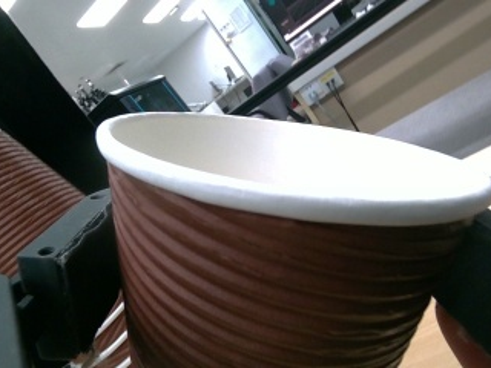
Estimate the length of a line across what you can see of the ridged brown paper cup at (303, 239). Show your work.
Physical size ≈ 6.5 cm
Edge pixels: (118, 239), (459, 239)
Size in the image = 459 − 118 = 341 px
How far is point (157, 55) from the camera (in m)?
3.788
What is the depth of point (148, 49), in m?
3.757
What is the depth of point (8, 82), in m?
1.344
